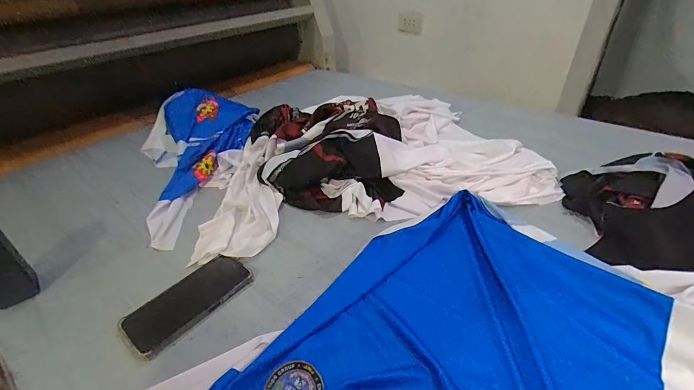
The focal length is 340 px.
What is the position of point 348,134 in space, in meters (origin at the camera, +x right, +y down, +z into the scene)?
(0.003, -0.130, 0.724)

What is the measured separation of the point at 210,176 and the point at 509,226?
634 mm

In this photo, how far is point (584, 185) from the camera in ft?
2.035

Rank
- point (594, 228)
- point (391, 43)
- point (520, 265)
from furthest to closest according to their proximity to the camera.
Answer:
point (391, 43)
point (594, 228)
point (520, 265)

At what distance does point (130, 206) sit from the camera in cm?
73.7

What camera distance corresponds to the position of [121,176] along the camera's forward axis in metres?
0.857

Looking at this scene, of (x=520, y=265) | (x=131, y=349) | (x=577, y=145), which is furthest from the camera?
(x=577, y=145)

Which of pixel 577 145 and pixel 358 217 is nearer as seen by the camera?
pixel 358 217

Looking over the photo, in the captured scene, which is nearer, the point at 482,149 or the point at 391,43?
the point at 482,149

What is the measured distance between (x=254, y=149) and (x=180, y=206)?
0.200m

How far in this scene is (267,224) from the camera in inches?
24.24

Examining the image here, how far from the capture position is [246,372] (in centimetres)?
39.5

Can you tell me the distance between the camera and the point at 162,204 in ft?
2.212

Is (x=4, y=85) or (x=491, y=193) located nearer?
(x=491, y=193)

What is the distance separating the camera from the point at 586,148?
3.268 feet

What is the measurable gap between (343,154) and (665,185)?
0.551 meters

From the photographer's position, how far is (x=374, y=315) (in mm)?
462

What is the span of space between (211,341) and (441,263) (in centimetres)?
35.2

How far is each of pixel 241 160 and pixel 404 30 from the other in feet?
3.490

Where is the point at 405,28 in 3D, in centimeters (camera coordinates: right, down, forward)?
(25.5, -72.6, 145.9)

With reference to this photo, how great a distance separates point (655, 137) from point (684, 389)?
0.801 meters

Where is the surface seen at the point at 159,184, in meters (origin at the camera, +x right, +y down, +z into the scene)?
(-0.457, -0.026, 0.816)

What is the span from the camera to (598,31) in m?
1.683
